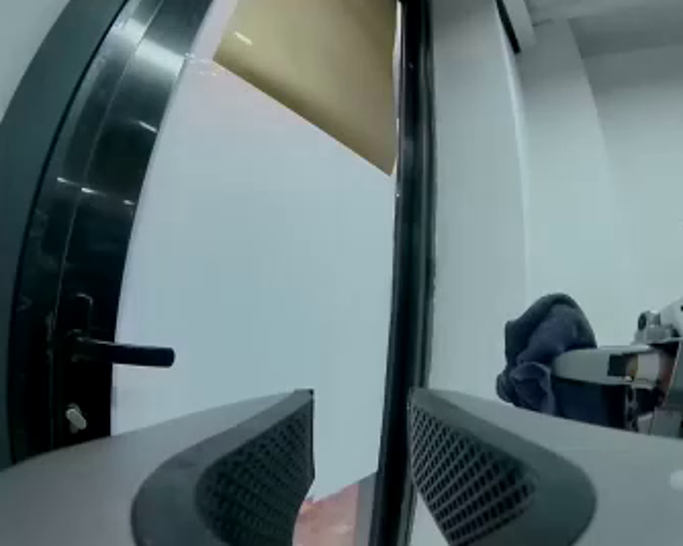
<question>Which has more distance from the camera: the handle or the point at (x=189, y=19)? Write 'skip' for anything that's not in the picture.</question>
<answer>point at (x=189, y=19)</answer>
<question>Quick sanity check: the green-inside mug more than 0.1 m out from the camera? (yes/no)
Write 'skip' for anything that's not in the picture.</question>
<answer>skip</answer>
